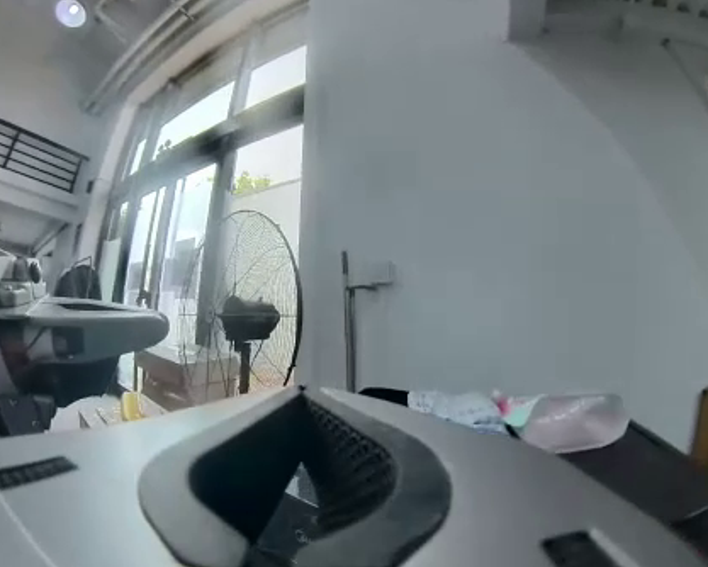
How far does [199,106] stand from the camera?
7.212 feet

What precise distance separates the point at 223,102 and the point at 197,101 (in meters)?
0.64

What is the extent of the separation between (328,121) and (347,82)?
0.28 m

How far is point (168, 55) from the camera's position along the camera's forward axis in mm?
2069

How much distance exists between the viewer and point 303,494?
278 millimetres

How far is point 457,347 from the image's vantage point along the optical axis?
2.903 ft

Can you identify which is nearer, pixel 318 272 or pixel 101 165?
pixel 318 272

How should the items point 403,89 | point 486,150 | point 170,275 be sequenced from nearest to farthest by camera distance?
point 486,150
point 403,89
point 170,275

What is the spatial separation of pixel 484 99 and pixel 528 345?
101.1cm

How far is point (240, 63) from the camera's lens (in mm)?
1986

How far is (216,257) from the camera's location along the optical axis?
167.5 cm

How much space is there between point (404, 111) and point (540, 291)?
3.080 feet

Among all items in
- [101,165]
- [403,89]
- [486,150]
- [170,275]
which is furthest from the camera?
[101,165]

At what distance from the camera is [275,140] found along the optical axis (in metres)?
1.73

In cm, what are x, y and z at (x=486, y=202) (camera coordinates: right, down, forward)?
(50.4, -29.2, 90.8)

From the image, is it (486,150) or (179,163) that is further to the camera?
(179,163)

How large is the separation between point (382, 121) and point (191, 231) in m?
1.75

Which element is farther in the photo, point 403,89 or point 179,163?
point 179,163

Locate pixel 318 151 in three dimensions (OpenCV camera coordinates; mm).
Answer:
(-163, -654, 1172)

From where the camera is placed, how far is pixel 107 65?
199.9 cm

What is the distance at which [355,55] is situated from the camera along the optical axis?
1.18 m

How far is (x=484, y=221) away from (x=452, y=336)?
16.99 inches

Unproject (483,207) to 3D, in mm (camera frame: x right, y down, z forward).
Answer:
(489, -273, 911)
